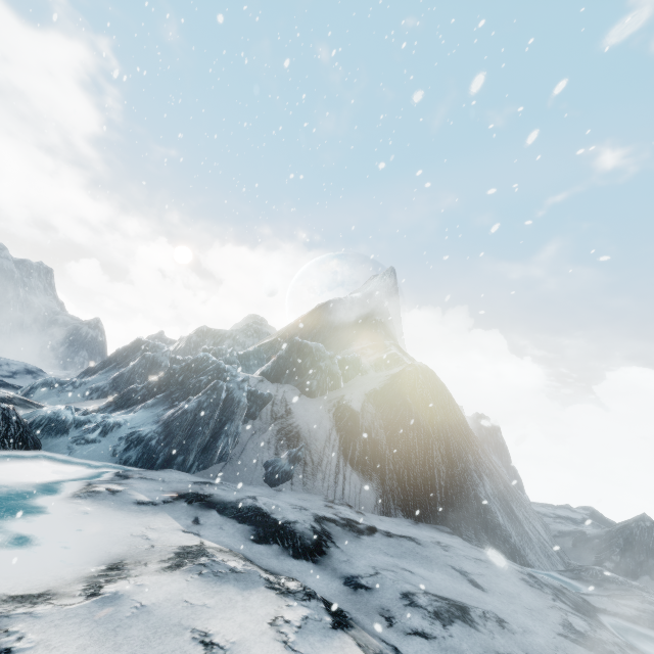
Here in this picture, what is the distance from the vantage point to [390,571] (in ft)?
27.2

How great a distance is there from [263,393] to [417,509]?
11.0m

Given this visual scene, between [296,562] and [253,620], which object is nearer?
[253,620]

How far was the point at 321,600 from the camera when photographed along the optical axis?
201 inches

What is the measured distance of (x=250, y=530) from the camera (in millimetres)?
8211

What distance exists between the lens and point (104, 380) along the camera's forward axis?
26234 mm

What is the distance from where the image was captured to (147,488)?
9789mm

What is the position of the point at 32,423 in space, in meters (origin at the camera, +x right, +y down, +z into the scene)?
(-10.86, 3.56, 12.05)

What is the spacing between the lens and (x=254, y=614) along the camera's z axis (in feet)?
14.2

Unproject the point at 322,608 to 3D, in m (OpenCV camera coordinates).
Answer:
(-0.07, 4.19, 4.86)

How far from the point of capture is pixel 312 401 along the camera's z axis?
887 inches

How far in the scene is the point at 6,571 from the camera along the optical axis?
4.65 metres

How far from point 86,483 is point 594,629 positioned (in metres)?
13.6

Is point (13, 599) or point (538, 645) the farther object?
point (538, 645)

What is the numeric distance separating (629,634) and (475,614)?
795cm

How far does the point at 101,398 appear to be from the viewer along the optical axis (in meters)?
24.5

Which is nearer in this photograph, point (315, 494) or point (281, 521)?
point (281, 521)

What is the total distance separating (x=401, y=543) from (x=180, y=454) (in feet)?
32.2

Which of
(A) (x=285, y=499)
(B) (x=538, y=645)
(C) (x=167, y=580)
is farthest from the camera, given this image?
(A) (x=285, y=499)

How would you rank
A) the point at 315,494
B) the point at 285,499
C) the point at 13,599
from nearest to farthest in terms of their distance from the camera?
the point at 13,599
the point at 285,499
the point at 315,494

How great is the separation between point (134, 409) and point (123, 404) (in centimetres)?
87

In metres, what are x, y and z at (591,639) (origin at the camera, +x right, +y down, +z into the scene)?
(5.94, 7.02, 7.35)

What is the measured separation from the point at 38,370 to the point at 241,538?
168ft
